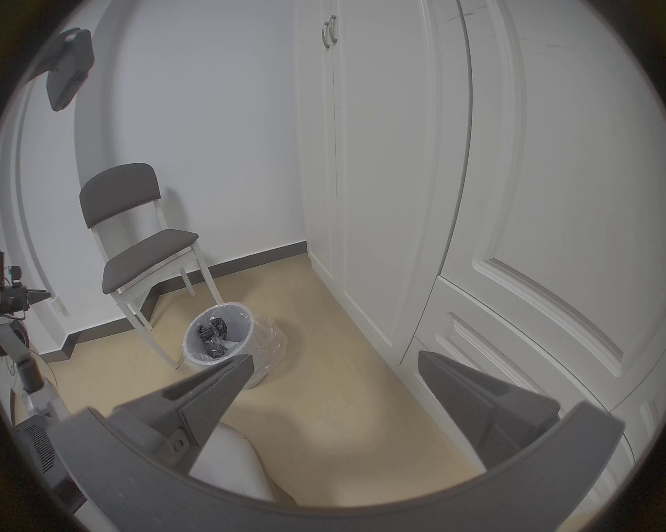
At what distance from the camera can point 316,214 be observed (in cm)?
78.9

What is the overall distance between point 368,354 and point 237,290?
79.4 centimetres

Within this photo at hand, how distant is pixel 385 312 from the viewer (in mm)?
507

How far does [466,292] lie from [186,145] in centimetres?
125.6

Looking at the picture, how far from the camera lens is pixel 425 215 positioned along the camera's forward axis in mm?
297

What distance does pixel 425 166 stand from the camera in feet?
0.86

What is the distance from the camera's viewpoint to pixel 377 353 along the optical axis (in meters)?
0.64

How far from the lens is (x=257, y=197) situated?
983 millimetres

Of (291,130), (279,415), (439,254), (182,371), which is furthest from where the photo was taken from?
(291,130)

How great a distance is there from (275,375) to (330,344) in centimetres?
23.9

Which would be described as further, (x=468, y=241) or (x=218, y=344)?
(x=218, y=344)

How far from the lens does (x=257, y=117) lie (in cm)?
75.3

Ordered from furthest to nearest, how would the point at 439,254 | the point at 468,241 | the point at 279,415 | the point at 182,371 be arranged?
the point at 182,371, the point at 279,415, the point at 439,254, the point at 468,241

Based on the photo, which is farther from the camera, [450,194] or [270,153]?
[270,153]

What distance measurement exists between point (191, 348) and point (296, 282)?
0.67 metres

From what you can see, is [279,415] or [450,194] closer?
[450,194]

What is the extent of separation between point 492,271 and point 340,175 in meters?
0.47

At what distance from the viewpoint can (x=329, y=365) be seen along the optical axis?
0.61 meters

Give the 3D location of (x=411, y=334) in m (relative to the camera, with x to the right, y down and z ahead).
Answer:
(0.197, 0.168, 0.415)

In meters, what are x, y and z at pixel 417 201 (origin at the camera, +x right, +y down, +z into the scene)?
(0.155, -0.121, 0.303)

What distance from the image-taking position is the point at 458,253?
0.26 m

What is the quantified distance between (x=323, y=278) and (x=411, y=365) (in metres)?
0.66

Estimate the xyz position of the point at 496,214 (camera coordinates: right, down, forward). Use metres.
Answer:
(0.218, -0.071, 0.183)
